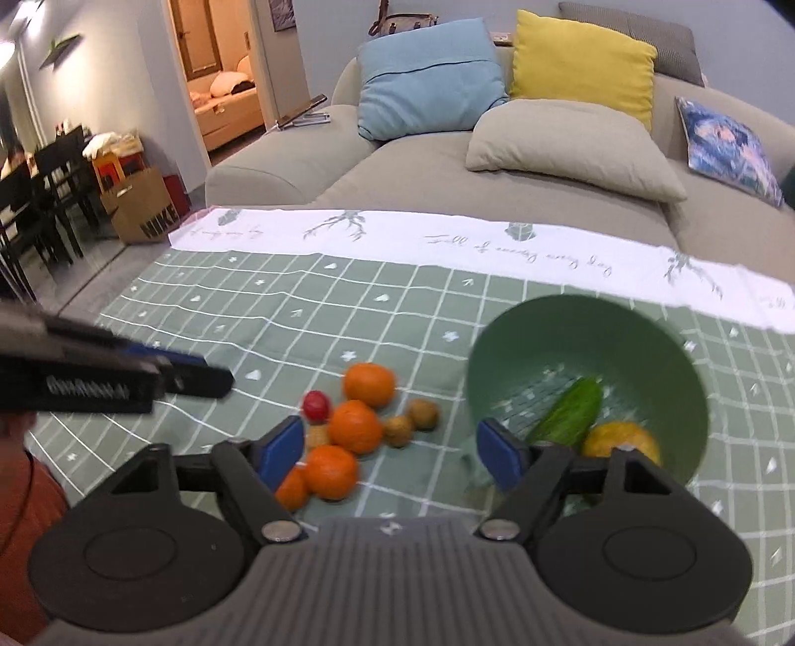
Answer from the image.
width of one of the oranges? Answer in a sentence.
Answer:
To grasp one of the oranges, the gripper must open about 4.4 centimetres.
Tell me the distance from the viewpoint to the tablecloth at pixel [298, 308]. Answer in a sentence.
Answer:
Judging by eye, the tablecloth is 44.8 centimetres from the camera.
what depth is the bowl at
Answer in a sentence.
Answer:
The camera sees the bowl at a depth of 30.1 centimetres.
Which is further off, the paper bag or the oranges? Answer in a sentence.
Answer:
Looking at the paper bag and the oranges, the one further back is the paper bag.
